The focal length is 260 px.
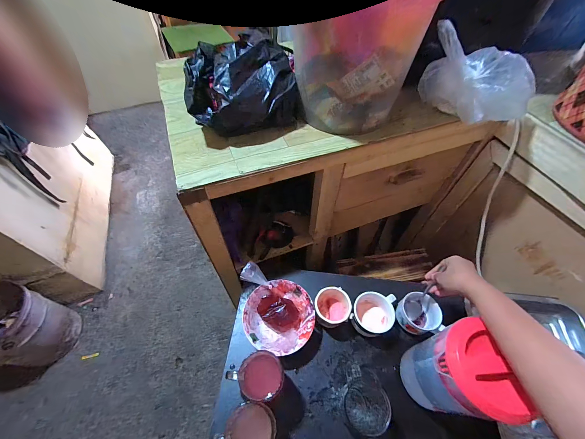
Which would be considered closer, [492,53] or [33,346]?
[492,53]

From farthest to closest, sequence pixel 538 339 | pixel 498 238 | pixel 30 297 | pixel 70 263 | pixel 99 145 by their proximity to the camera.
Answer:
pixel 99 145
pixel 70 263
pixel 30 297
pixel 498 238
pixel 538 339

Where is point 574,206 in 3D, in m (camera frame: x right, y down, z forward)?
(0.628, -0.028, 0.569)

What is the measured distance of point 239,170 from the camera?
0.474m

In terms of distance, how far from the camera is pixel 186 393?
1.155m

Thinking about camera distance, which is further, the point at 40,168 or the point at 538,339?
the point at 40,168

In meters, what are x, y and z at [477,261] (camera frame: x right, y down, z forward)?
(0.582, 0.132, 0.805)

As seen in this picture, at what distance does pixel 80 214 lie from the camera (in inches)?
58.04

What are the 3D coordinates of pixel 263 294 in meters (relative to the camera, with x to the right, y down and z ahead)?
(-0.068, 0.175, 0.596)

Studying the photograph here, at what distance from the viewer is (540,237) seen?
0.658 meters

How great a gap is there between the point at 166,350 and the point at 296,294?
1.035 m

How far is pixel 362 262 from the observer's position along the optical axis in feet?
2.620

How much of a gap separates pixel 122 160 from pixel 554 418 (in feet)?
8.655

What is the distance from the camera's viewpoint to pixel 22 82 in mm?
1207

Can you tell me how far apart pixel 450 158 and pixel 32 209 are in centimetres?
172.6

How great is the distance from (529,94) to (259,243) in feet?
2.263

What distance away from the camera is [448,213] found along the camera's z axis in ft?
2.890

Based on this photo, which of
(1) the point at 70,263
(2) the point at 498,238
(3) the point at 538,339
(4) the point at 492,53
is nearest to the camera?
(3) the point at 538,339

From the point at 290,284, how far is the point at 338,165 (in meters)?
0.291

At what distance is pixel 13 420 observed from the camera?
1130 mm

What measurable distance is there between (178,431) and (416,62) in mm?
1572

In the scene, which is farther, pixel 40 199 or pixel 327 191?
pixel 40 199

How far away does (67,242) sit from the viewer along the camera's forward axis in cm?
131.4
